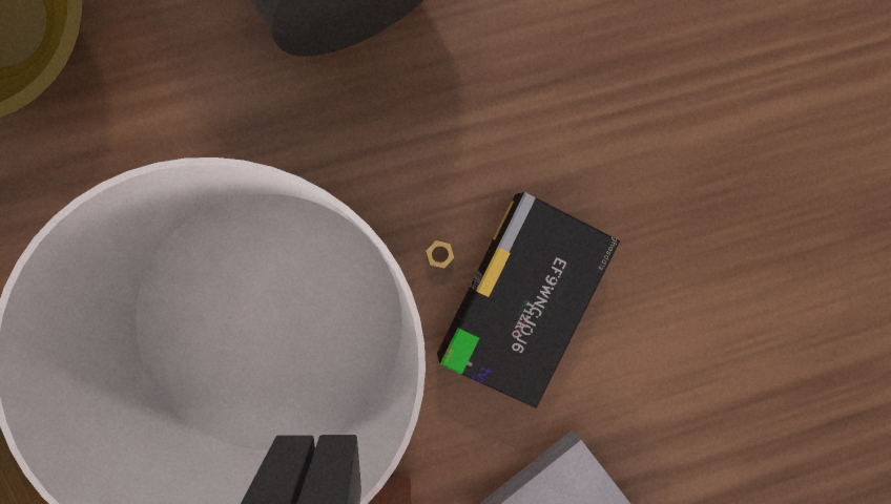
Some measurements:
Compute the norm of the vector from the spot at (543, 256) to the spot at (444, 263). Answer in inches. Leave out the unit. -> 1.5
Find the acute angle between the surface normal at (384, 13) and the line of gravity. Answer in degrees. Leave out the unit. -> 90
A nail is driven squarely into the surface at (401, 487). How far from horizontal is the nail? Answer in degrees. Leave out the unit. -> 0
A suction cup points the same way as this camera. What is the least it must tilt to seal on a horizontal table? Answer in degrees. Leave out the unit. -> 6
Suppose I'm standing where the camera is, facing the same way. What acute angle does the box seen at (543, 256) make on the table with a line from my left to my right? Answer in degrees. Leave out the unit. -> 64
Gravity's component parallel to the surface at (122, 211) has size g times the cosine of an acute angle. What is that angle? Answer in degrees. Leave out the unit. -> 5
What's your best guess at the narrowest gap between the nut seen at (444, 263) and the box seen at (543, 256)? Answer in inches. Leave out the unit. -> 0.4
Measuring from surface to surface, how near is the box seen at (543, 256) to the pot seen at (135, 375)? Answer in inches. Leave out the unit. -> 0.5
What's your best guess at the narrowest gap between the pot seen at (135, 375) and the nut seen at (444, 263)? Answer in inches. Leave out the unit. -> 0.5
